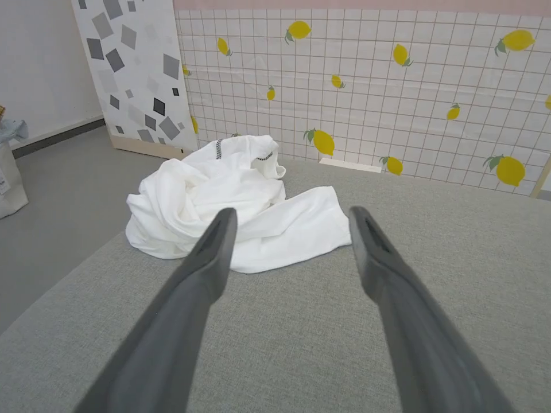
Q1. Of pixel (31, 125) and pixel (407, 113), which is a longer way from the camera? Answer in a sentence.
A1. Of pixel (31, 125) and pixel (407, 113), the one farther from the camera is pixel (31, 125).

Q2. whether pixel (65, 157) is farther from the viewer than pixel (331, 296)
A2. yep

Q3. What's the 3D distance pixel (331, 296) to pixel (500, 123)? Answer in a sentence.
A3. The distance of pixel (331, 296) from pixel (500, 123) is about 33.3 inches.

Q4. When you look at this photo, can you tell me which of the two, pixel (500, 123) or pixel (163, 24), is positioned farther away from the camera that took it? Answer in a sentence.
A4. Of the two, pixel (500, 123) and pixel (163, 24), the farther is pixel (163, 24).

